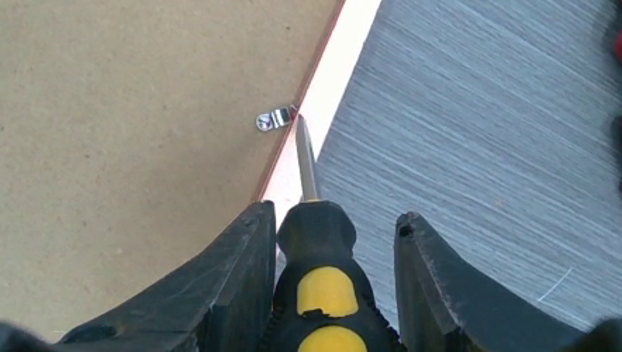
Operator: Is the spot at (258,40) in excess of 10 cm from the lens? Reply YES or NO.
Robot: YES
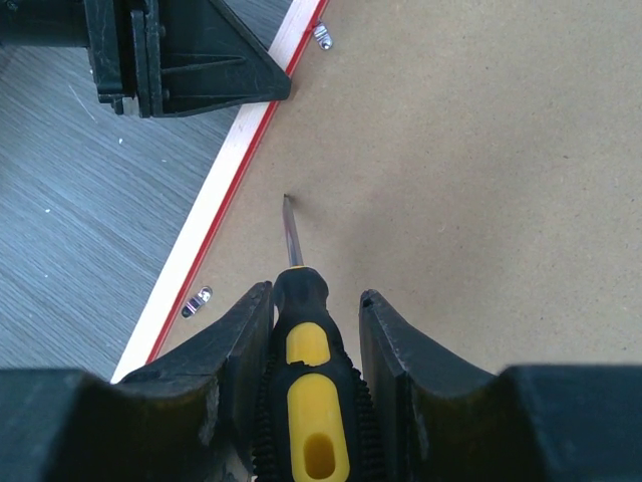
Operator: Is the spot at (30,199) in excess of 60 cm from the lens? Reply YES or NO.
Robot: NO
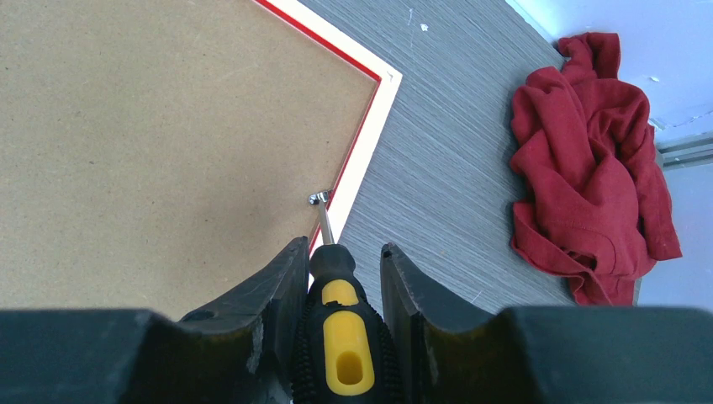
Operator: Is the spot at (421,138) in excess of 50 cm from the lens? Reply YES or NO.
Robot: NO
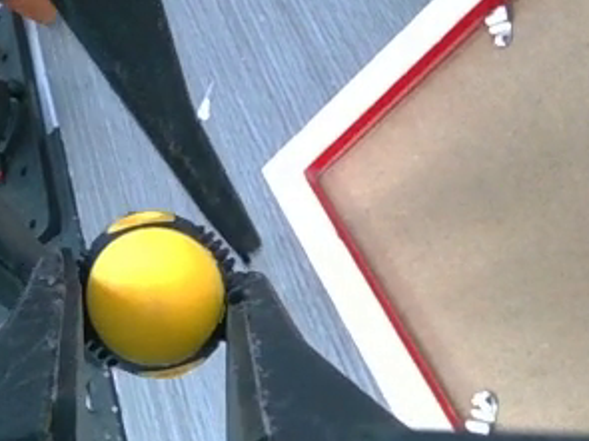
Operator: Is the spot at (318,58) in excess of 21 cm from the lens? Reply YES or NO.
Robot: YES
